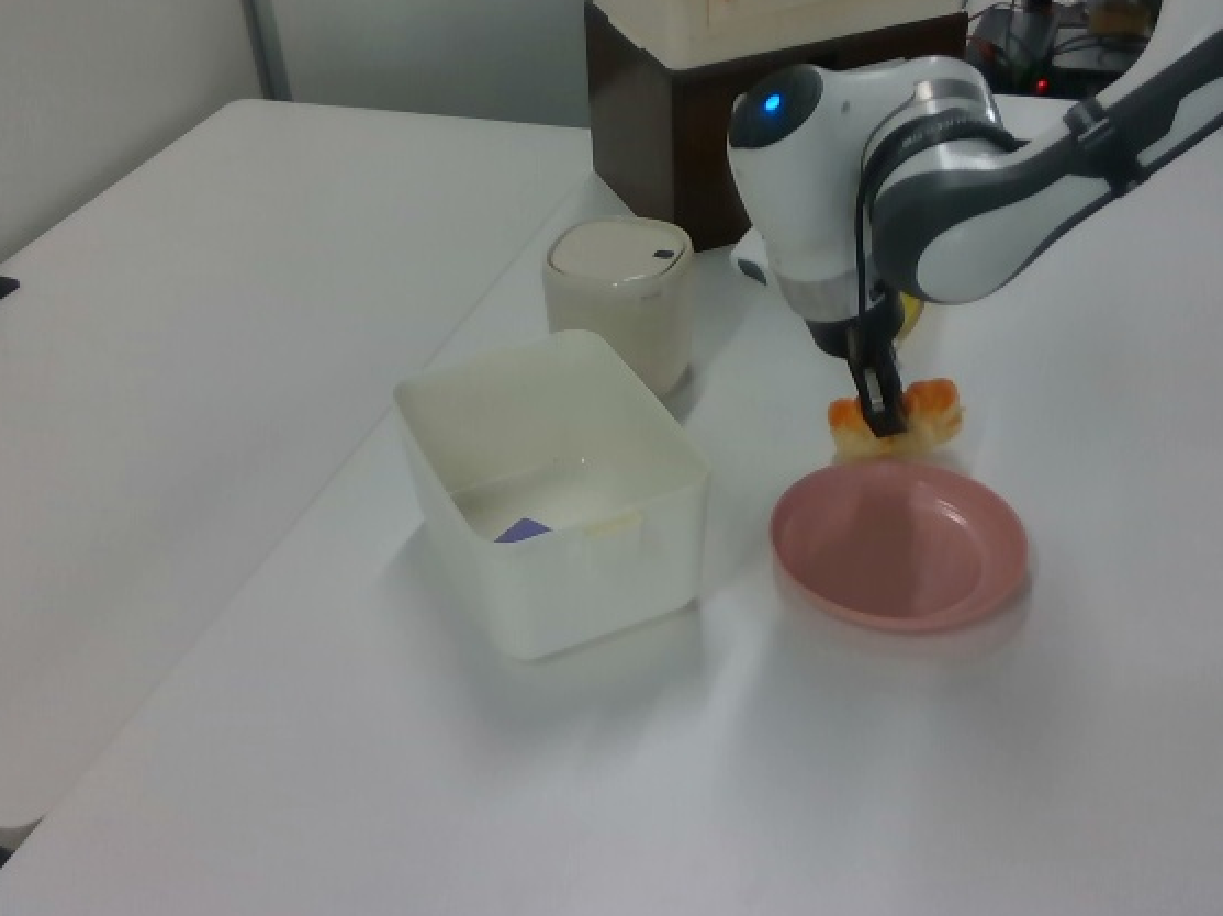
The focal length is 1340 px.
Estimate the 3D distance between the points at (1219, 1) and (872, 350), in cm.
34.8
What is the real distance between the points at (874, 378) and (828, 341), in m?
0.052
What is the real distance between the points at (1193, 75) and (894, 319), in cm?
29.7
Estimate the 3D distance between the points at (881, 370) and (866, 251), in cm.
12.6
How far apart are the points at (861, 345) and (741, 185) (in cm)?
17.9
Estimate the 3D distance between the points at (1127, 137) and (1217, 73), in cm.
5.8
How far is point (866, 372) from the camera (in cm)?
104.5
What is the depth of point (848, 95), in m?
0.873
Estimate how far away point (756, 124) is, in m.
0.882
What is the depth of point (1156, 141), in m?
0.793
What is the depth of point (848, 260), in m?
0.945
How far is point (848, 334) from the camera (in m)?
1.012
